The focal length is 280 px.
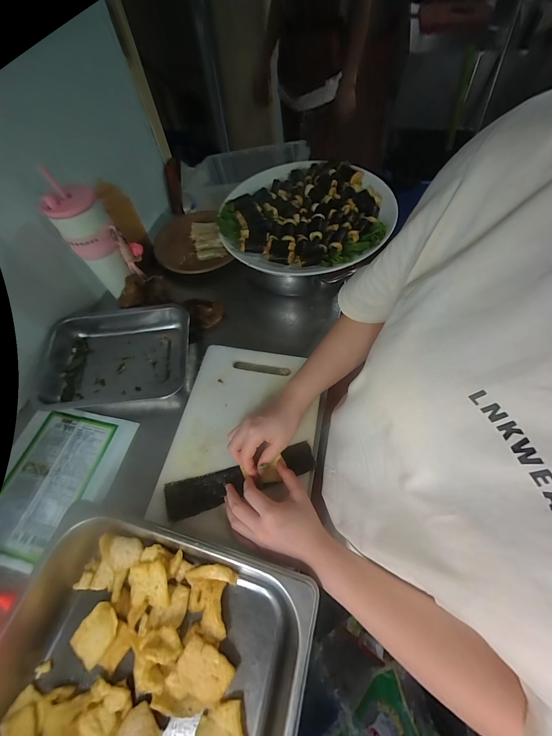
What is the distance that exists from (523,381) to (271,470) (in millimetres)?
318

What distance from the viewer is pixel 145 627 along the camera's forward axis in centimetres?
33.4

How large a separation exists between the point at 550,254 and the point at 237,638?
18.17 inches

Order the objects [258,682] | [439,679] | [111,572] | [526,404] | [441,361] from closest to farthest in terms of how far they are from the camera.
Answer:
[526,404] → [441,361] → [439,679] → [258,682] → [111,572]

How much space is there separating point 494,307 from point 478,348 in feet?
0.077

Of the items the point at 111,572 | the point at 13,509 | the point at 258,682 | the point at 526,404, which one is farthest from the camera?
the point at 13,509

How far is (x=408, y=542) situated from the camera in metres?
0.216

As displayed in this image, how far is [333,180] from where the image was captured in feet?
1.952

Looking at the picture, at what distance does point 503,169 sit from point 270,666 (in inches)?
19.54

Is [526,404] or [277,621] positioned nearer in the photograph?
[526,404]

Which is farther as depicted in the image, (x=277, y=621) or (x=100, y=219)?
(x=100, y=219)

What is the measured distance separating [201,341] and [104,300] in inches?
9.65

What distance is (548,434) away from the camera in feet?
0.469

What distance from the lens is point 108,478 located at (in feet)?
1.412

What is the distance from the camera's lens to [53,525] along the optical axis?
40.4cm

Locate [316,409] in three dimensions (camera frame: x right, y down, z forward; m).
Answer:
(0.064, 0.065, 0.447)

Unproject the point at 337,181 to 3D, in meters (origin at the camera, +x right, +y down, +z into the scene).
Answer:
(0.129, -0.388, 0.591)

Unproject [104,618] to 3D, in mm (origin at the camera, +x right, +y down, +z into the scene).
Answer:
(-202, 293, 333)

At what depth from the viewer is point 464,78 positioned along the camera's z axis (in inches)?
50.74

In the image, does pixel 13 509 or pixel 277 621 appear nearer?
pixel 277 621

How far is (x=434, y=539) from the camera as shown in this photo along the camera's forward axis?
0.193 m

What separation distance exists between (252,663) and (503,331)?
1.387ft

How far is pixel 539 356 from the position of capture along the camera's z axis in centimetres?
14.1
